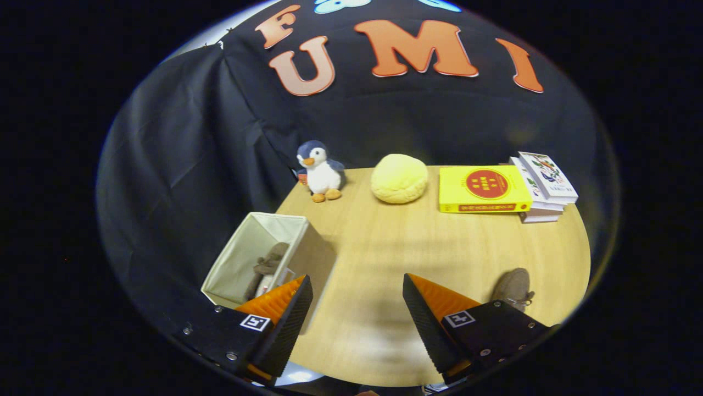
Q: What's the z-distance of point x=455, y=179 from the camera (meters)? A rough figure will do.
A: 0.48 m
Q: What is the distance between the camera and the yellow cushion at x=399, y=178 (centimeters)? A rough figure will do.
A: 46 cm
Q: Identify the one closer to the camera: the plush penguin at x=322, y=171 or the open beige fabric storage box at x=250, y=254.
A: the open beige fabric storage box
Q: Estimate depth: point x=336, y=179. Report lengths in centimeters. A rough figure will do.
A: 61 cm
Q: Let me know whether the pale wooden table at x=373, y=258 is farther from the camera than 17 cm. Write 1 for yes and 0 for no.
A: 1
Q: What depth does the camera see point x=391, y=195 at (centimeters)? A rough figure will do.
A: 48 cm
